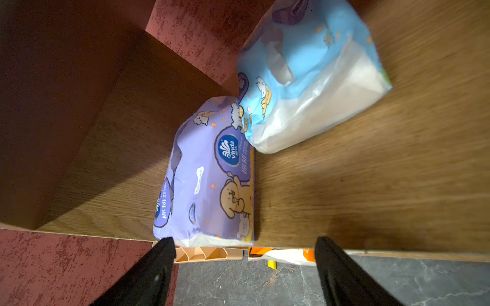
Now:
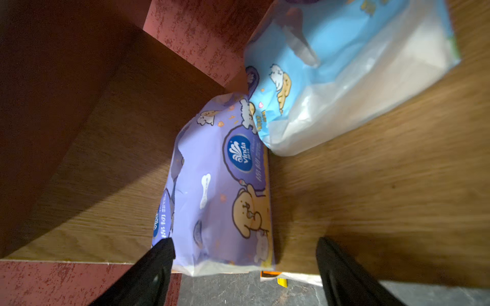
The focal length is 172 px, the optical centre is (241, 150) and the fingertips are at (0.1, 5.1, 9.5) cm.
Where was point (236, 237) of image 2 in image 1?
[222, 217]
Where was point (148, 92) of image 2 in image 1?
[150, 91]
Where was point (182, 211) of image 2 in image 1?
[179, 196]
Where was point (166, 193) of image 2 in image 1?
[166, 182]
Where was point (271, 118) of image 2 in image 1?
[255, 122]
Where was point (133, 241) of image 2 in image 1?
[137, 221]
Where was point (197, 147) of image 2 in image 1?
[193, 144]
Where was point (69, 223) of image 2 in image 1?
[86, 204]
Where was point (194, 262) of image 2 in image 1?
[189, 236]
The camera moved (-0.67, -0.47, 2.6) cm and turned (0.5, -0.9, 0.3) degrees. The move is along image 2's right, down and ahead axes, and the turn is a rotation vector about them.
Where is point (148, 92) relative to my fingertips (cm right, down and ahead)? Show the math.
Same point in image 1: (150, 91)
Lens distortion: small
With the camera's turn undone = (150, 91) rotated by (-0.5, 0.9, -0.3) degrees = (153, 94)
Disparity in x = 153 − 148 = 5 px, too small to triangulate
Depth ≈ 22.3 cm
Right of the camera ≈ -12.1 cm
Down from the camera ≈ -7.0 cm
From the fingertips = (right, down, depth) − fingertips = (-12.1, -7.0, 22.3) − (0.1, 5.1, 9.5) = (-12.2, -12.1, 12.8) cm
If I closed now, would that point be between the fingertips? no
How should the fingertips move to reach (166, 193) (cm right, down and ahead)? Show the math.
Same point in image 1: (166, 182)
Lens distortion: small
With the camera's turn undone = (166, 182) rotated by (-0.5, 0.9, -0.3) degrees = (169, 184)
Disparity in y = 184 − 193 = -9 px, too small to triangulate
Depth ≈ 13.9 cm
Right of the camera ≈ -6.1 cm
Down from the camera ≈ 3.3 cm
From the fingertips = (right, down, depth) − fingertips = (-6.1, 3.3, 13.9) − (0.1, 5.1, 9.5) = (-6.2, -1.8, 4.4) cm
If I closed now, would that point be between the fingertips? no
